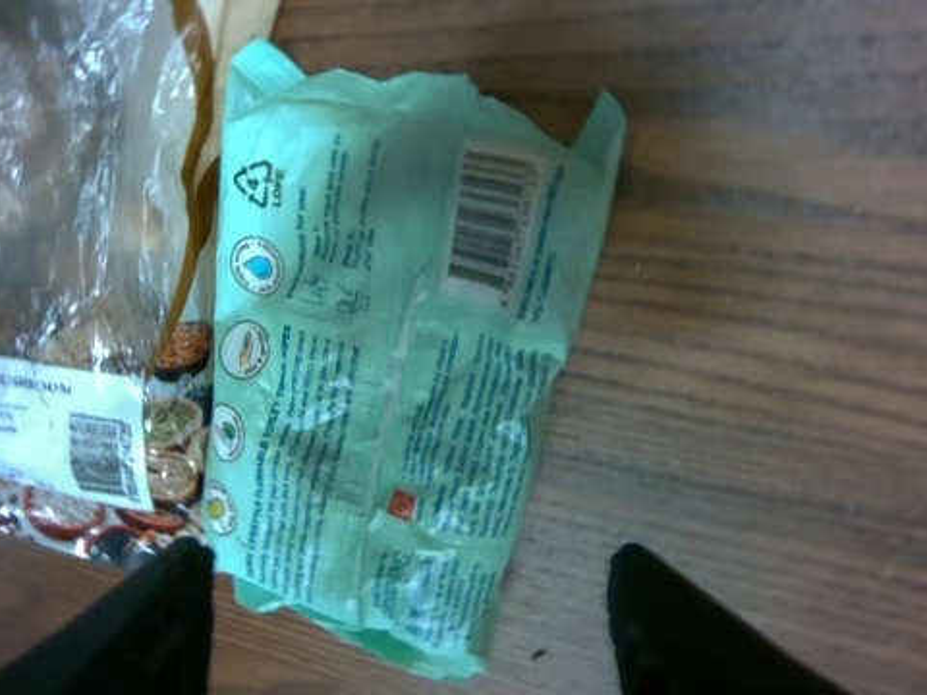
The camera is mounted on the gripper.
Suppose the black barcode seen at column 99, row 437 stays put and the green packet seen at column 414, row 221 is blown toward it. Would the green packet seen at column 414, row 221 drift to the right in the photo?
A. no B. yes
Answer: A. no
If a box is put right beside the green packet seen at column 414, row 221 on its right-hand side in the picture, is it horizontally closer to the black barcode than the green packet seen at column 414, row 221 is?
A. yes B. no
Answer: B. no
